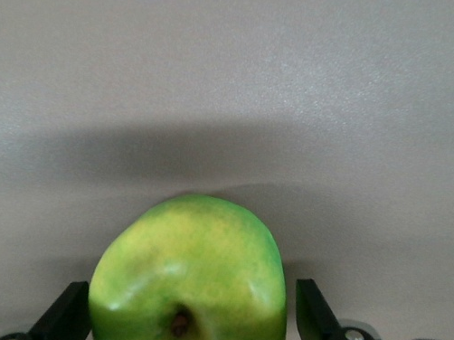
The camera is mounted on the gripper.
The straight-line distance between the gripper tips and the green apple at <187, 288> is 4.7 cm.
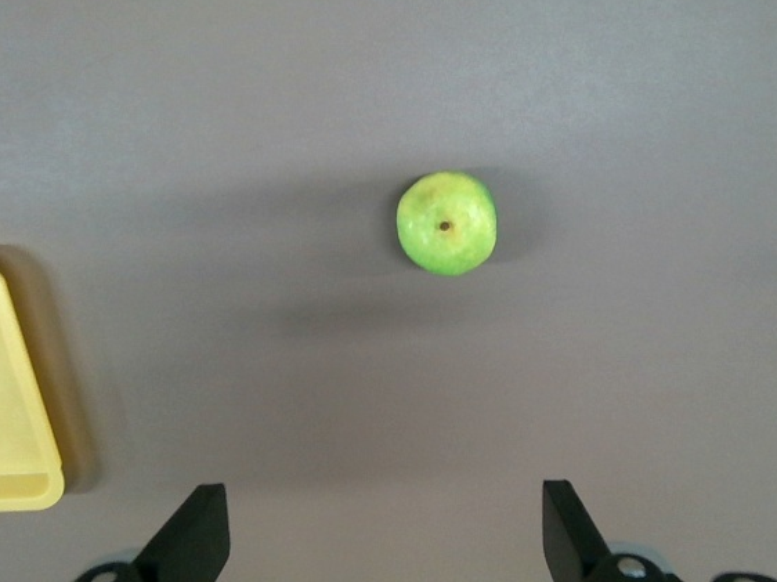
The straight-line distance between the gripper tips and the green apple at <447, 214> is 25.7 cm.
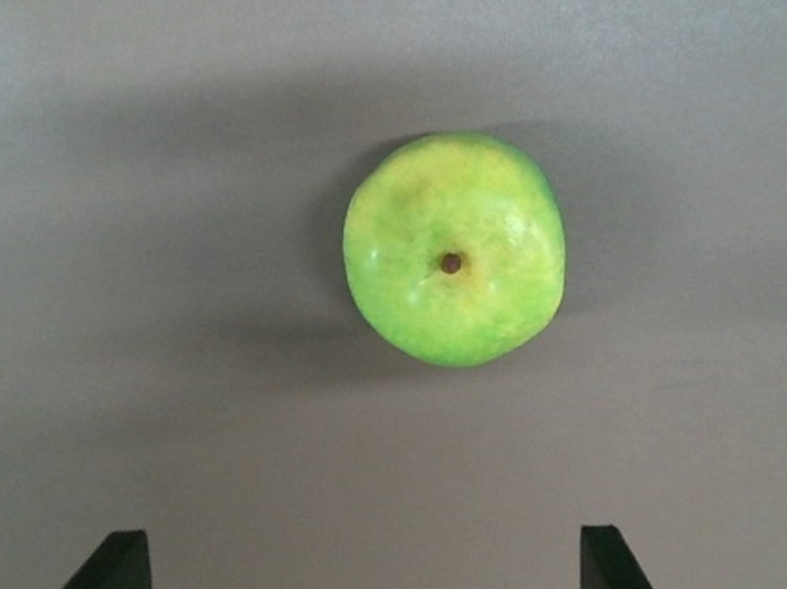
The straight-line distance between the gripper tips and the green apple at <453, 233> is 10.5 cm.
